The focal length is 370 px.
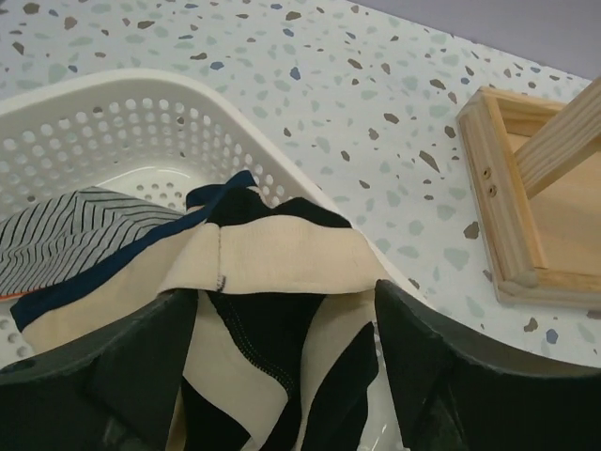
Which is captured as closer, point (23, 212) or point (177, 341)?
point (177, 341)

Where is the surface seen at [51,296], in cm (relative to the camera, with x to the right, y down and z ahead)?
(-13.0, 3.5, 18.5)

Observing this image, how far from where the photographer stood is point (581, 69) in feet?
1.842

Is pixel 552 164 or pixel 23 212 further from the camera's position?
pixel 552 164

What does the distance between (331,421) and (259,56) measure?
386mm

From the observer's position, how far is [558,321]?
350 millimetres

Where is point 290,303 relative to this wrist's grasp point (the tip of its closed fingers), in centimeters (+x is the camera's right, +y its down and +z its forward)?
(0.1, 1.0, 2.0)

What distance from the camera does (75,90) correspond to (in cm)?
24.3

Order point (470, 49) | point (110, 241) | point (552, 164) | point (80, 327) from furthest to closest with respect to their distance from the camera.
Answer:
point (470, 49)
point (552, 164)
point (110, 241)
point (80, 327)

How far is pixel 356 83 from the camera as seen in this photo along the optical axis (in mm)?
442

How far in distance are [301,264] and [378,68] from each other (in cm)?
40.3

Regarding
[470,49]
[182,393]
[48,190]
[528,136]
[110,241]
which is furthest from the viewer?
[470,49]

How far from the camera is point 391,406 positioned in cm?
27.3

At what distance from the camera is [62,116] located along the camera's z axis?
0.249m

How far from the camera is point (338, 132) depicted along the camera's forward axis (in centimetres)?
39.9

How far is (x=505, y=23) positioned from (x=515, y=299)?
415 mm

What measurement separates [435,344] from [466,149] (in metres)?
0.390

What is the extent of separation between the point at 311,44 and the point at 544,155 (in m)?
0.295

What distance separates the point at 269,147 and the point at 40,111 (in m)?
0.150

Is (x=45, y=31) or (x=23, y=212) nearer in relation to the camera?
(x=23, y=212)

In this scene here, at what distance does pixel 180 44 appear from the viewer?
40.7cm

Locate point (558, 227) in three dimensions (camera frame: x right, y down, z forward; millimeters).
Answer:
(279, -1, 401)

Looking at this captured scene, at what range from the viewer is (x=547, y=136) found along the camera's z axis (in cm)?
32.6

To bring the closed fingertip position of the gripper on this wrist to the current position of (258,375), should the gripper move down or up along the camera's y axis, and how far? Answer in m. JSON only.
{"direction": "down", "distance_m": 0.039}

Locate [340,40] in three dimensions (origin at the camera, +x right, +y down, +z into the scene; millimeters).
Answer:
(44, -244, 473)

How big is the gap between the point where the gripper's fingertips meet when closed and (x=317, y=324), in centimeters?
3.0

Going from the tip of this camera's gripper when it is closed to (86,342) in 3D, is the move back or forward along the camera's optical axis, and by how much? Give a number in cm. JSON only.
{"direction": "back", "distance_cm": 6.0}
